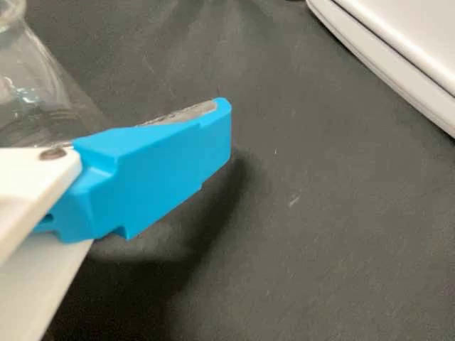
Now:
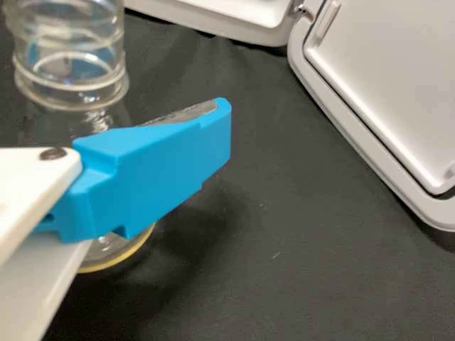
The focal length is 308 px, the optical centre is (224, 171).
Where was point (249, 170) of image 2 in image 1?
[261, 119]
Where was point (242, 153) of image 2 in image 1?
[252, 103]
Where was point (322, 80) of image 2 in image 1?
[343, 13]
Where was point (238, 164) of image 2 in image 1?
[248, 114]
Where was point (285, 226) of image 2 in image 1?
[302, 173]
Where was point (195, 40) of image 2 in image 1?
out of view
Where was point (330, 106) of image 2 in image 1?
[356, 42]
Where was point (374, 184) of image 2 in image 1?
[413, 121]
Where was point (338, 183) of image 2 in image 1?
[367, 124]
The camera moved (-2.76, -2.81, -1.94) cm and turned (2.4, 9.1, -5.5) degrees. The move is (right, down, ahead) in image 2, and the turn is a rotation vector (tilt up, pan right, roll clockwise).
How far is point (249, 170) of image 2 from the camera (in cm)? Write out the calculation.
Match in image 1: (261, 119)
Lens distortion: small
Corrected for the turn = (261, 119) rotated by (-2.4, -9.1, 5.5) degrees = (216, 134)
Parallax in y = 134 − 170 = -36 px
Pixels from centre = 134 − 171 = -37 px
Depth = (focal length × move down − pixels from centre × move ahead) ÷ parallax = (308 × (-2.81) − (-37) × (-1.94)) ÷ (-36) = (-865.48 − 71.78) ÷ (-36) = -937.26 ÷ (-36) = 26.0 cm
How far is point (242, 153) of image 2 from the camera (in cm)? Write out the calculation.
Match in image 1: (252, 103)
Lens distortion: small
Corrected for the turn = (252, 103) rotated by (-2.4, -9.1, 5.5) degrees = (209, 117)
Parallax in y = 117 − 153 = -36 px
Pixels from centre = 117 − 171 = -54 px
Depth = (focal length × move down − pixels from centre × move ahead) ÷ parallax = (308 × (-2.81) − (-54) × (-1.94)) ÷ (-36) = (-865.48 − 104.76) ÷ (-36) = -970.24 ÷ (-36) = 27.0 cm
